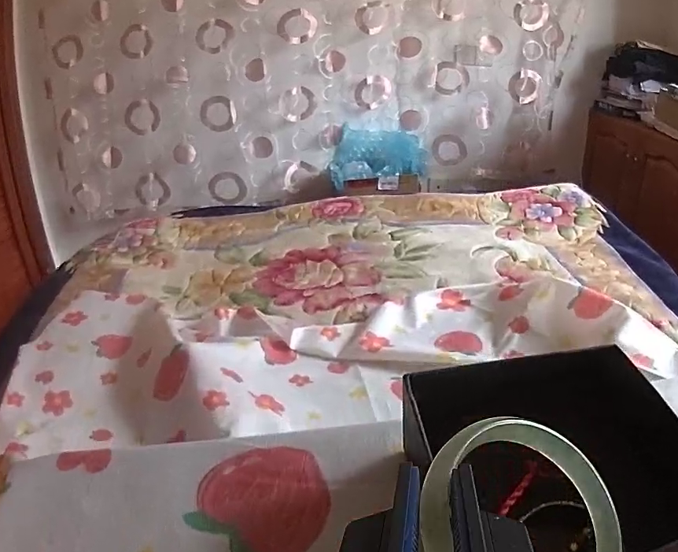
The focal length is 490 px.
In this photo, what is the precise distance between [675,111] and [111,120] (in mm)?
2197

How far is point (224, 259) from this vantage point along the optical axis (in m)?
1.159

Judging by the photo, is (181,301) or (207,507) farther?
(181,301)

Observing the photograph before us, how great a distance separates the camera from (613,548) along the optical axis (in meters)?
0.101

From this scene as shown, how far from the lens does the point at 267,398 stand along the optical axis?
25.10 inches

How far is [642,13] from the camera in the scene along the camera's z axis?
1.703m

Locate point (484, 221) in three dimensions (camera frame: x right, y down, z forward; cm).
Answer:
(38.0, -15.1, 124.6)

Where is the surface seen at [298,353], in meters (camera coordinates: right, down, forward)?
(-0.067, 0.125, 0.786)

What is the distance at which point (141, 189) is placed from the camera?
1.963 metres

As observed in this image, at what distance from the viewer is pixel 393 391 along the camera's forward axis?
2.244 ft

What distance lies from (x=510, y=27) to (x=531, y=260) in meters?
1.252

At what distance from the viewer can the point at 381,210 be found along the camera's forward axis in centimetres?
129.9

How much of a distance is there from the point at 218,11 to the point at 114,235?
1006 millimetres

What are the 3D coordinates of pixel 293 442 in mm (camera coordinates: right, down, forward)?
(-29, 97, 277)

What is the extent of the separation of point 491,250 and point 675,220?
942 mm

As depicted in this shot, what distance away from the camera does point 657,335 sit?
23.97 inches

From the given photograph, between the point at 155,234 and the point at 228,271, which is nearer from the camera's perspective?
the point at 228,271

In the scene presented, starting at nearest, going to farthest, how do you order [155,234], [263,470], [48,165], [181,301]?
[263,470] → [181,301] → [155,234] → [48,165]

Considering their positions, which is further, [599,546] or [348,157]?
[348,157]

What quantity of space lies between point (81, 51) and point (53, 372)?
5.173 ft

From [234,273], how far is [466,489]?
102.8 centimetres

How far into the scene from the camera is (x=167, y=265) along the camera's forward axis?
3.674ft

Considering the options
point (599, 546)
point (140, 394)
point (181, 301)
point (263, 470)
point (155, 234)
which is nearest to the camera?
point (599, 546)
